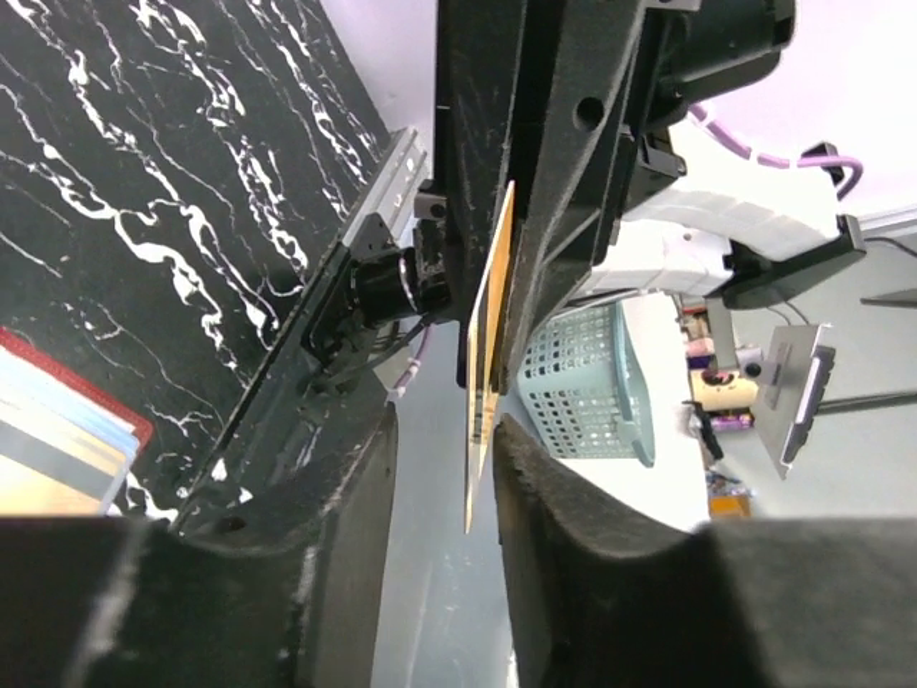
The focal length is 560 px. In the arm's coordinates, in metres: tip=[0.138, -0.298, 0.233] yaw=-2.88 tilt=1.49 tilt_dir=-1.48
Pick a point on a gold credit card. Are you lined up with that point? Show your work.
Gold credit card: at (479, 386)
Where the gripper would land if lowered vertically: (441, 419)
Offset right in the image ≈ -0.001 m
Offset up in the image ≈ 0.007 m
Image right, in the arm's axes = (cos(yaw), sin(yaw)) = (cos(-2.88), sin(-2.88)) = (-0.966, -0.259)
Image up, in the arm's axes = (-sin(yaw), cos(yaw)) = (0.259, -0.966)
Move = offset right × image right + offset up × image up = -0.001 × (-0.966, -0.259) + 0.007 × (0.259, -0.966) = (0.003, -0.007) m
Target = tip + move = (0.138, -0.298) + (0.003, -0.007) = (0.141, -0.305) m
Length of the move = √(0.003² + (-0.007)²) = 0.008 m
Lined up (within 0.02 m)? 0.008 < 0.02, so yes
